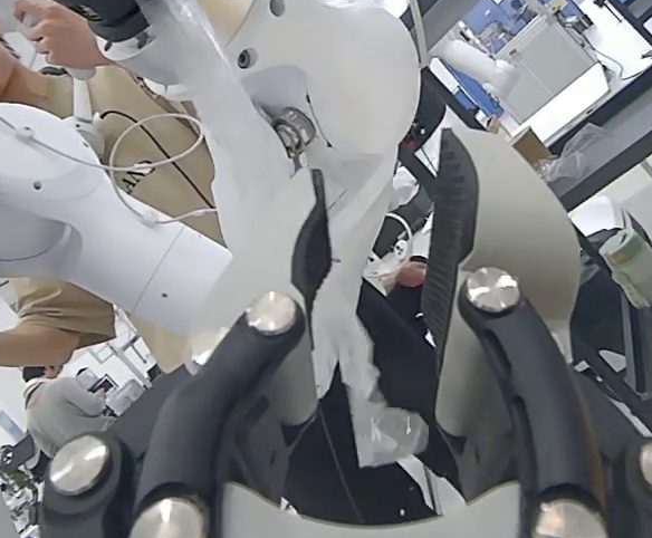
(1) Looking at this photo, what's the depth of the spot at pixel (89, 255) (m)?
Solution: 0.467 meters, roughly.
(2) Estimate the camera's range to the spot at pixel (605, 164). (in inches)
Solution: Its depth is about 26.3 inches.
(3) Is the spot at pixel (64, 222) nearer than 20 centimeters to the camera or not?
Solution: no
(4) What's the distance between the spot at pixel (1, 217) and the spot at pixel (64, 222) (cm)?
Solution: approx 4.2 centimeters
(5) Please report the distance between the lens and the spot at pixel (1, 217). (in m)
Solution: Around 0.439 meters.
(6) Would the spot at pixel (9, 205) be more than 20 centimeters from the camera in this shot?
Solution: yes
